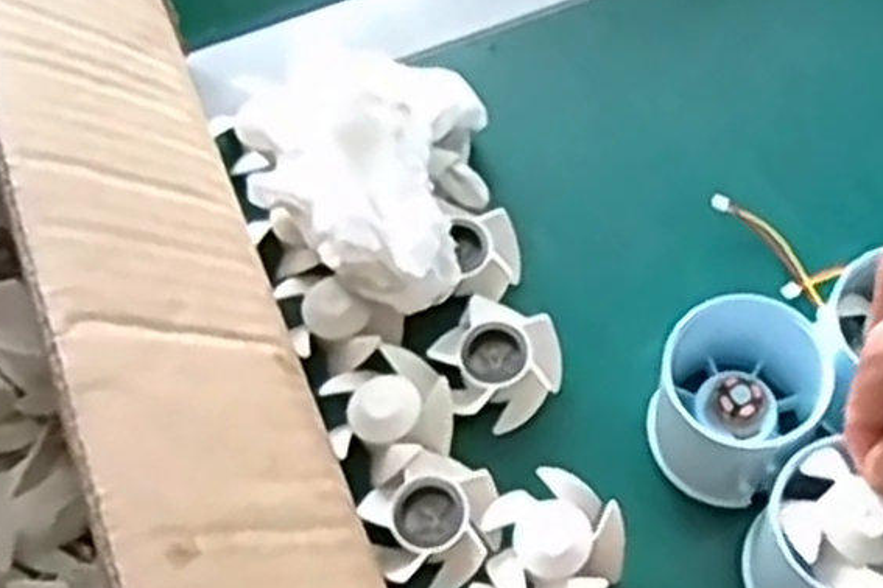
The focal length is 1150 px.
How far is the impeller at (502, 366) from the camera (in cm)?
39.6
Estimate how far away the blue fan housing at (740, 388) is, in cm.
37.3
